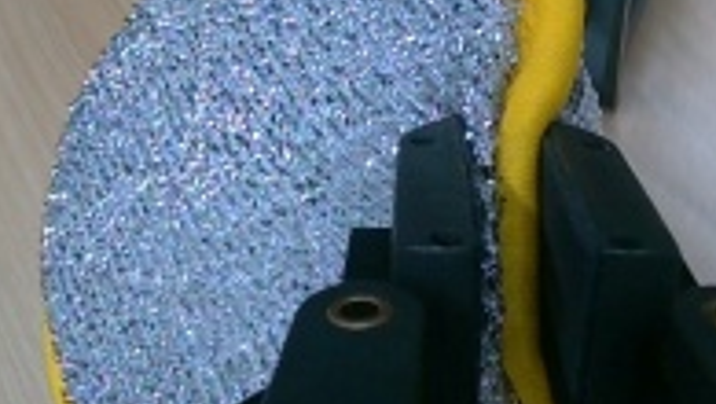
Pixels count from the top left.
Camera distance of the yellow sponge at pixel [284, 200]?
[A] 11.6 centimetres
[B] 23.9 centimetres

A

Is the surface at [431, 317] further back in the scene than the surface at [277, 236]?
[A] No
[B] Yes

A

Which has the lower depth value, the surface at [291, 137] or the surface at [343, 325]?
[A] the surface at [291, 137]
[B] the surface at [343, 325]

B

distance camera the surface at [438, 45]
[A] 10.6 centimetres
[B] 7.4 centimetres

A

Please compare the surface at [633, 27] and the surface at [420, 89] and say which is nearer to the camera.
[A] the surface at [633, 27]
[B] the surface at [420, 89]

B

